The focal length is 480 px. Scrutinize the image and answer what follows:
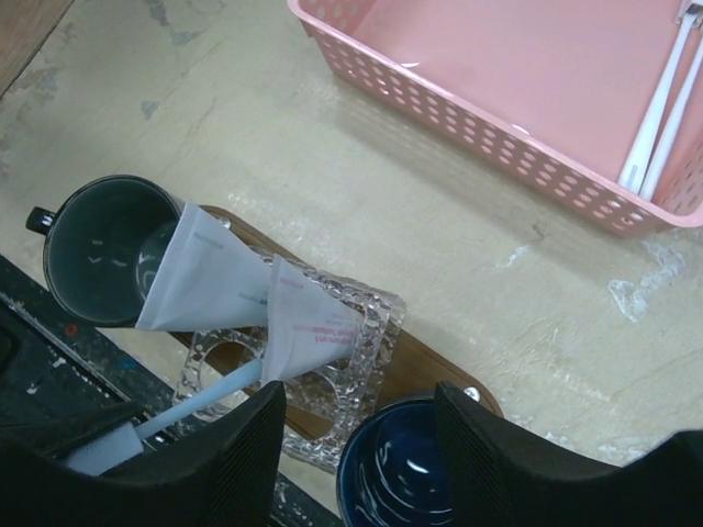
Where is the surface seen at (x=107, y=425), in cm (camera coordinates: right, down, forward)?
(-8.9, 5.9, 17.4)

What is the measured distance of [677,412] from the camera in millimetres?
311

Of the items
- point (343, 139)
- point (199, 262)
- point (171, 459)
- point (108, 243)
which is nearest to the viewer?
point (171, 459)

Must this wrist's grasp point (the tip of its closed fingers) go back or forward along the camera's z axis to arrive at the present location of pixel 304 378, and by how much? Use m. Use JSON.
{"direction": "forward", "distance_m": 0.106}

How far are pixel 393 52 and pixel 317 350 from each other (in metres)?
0.279

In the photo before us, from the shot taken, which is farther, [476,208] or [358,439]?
[476,208]

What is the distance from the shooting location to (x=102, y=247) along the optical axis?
32.1 centimetres

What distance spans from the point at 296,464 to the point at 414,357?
0.406ft

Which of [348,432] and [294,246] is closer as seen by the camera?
[348,432]

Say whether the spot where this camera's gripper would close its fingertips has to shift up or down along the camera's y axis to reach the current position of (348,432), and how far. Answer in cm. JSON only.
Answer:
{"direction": "down", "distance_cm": 4.9}

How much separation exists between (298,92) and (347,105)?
44mm

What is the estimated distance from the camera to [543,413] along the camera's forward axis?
1.071ft

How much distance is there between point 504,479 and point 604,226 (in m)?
0.306

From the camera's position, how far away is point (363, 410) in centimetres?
25.1

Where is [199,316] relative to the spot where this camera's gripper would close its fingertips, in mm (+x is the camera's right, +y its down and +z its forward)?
(-64, -16, 49)

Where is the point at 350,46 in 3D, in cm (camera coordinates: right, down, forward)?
(0.0, -14.0, 31.0)

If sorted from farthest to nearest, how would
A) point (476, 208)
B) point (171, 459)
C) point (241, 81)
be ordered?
point (241, 81), point (476, 208), point (171, 459)

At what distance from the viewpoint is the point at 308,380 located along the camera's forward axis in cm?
25.2

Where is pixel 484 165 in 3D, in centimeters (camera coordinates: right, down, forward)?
(10.2, -7.5, 36.1)

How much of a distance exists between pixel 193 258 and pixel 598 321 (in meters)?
0.279

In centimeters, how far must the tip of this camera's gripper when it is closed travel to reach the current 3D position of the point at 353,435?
10.6

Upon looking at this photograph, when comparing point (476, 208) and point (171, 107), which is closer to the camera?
point (476, 208)

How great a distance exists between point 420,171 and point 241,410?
0.961ft

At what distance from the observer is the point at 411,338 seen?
1.075ft

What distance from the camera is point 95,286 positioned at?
308mm

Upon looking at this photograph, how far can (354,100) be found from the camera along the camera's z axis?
0.389 m

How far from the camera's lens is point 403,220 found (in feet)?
1.200
